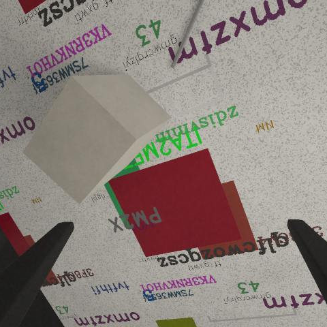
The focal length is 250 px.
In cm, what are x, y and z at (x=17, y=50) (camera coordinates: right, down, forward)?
(-16.2, -12.6, 29.5)

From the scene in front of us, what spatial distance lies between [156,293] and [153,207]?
14.0cm

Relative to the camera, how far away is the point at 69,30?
0.269m

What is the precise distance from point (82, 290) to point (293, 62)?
419 millimetres

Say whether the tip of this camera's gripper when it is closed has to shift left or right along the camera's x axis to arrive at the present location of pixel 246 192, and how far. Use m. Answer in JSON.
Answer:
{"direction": "right", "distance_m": 0.083}

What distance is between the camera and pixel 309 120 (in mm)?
227

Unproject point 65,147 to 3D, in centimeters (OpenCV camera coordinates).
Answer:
(-7.7, -1.2, 20.5)

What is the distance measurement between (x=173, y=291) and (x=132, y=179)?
17.2 centimetres

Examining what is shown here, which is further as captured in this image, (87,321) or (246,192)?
(87,321)

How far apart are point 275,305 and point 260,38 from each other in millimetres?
310

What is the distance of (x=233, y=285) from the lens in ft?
1.042

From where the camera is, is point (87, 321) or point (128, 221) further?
point (87, 321)

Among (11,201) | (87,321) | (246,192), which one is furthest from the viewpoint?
(87,321)

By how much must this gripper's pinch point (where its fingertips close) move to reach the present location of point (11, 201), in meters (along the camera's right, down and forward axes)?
(-0.226, 0.027, 0.266)

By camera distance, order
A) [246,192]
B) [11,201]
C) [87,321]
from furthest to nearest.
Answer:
[87,321] → [11,201] → [246,192]

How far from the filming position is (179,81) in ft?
0.827

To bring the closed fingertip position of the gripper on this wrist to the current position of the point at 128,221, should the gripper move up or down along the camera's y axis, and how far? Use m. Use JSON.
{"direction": "down", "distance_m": 0.047}

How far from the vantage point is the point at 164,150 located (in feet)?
0.928

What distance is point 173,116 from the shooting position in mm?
266

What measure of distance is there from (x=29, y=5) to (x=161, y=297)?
0.390 meters

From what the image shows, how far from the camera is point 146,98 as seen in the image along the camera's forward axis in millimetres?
253

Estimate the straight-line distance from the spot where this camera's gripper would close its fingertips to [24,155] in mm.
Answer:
299

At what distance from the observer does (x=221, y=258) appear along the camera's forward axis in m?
0.309

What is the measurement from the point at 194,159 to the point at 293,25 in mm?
153

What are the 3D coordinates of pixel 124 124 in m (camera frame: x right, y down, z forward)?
(-0.028, -0.029, 0.186)

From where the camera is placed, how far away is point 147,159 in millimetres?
292
